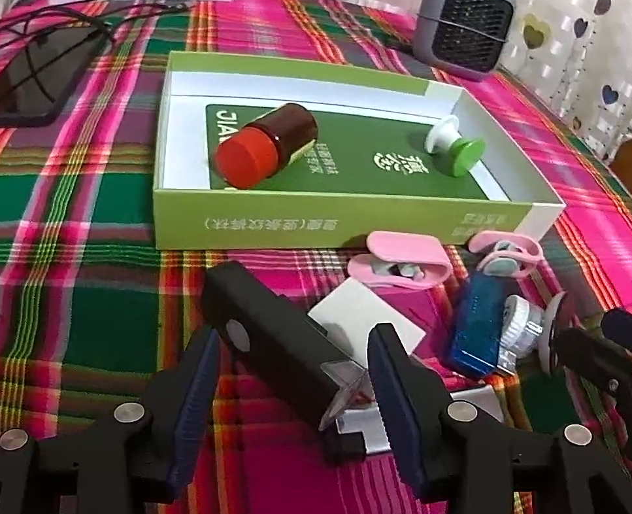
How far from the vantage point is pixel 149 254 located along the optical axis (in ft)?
0.550

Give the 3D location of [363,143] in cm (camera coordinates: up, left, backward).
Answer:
(7.6, -3.2, -26.4)

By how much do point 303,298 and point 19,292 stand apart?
0.125m

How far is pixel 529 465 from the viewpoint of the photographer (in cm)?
6.6

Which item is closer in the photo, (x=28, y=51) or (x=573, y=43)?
(x=28, y=51)

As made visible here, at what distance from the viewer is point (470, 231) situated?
212 mm

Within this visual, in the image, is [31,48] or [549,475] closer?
[549,475]

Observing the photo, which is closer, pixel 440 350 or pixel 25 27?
pixel 440 350

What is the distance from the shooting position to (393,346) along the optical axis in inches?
4.08

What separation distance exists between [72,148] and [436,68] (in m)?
0.388

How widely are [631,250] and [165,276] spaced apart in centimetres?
37.4

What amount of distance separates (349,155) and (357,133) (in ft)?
0.101

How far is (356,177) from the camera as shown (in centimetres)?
23.6

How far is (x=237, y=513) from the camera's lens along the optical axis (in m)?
0.111

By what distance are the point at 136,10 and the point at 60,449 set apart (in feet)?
1.542

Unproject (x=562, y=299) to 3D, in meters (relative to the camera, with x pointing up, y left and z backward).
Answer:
(-0.023, -0.121, -0.170)

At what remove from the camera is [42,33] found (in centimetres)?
26.6

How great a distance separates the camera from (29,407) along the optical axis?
0.361 feet

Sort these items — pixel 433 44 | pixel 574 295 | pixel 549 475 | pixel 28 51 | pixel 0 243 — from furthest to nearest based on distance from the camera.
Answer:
pixel 433 44 → pixel 28 51 → pixel 574 295 → pixel 0 243 → pixel 549 475

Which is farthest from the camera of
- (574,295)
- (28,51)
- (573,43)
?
(573,43)

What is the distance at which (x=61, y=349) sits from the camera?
0.421ft

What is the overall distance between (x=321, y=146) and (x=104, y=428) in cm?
21.3

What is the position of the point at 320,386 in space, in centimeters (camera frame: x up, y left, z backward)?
(-3.8, -0.2, -11.5)
